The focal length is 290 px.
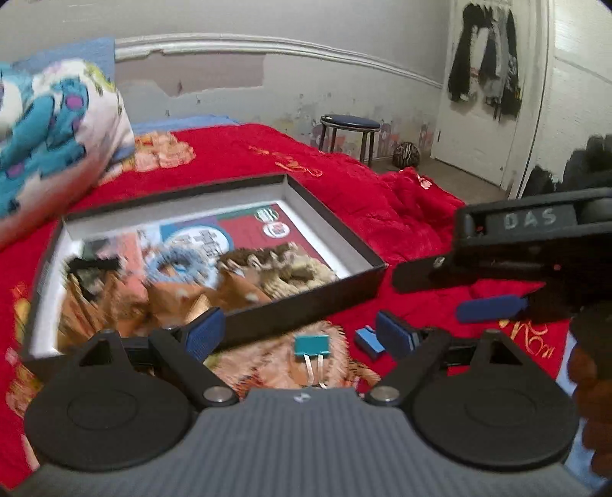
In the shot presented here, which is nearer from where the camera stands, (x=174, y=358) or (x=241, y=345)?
(x=174, y=358)

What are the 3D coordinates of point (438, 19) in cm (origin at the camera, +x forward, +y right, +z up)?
(182.3, 128.1, 210.3)

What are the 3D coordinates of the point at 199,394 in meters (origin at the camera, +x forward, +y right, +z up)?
(0.058, -0.025, -0.036)

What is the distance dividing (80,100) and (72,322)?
39.0cm

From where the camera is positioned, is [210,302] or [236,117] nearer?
[210,302]

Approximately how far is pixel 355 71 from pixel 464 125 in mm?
1485

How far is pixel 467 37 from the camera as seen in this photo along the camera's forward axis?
72.05 inches

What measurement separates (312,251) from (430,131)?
2.826m

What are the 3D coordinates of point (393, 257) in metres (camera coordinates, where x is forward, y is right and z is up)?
(0.314, 0.104, -0.017)

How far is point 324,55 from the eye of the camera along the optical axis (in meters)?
1.406

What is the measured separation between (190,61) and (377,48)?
1.317 metres

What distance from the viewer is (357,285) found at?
0.789ft

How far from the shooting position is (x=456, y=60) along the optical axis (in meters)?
2.027

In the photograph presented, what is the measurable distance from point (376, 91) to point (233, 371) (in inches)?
82.50

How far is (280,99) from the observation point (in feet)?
4.554

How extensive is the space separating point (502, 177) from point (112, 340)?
9.796ft

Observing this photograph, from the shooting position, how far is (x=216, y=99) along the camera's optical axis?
117.8cm

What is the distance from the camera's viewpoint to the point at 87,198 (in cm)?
38.8

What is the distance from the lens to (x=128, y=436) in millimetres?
39

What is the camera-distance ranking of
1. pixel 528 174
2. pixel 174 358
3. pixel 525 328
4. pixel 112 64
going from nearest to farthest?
pixel 174 358 → pixel 525 328 → pixel 112 64 → pixel 528 174

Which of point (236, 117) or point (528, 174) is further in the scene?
point (528, 174)

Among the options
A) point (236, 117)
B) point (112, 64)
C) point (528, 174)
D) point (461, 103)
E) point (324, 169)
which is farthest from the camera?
point (461, 103)

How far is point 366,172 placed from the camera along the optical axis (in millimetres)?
564
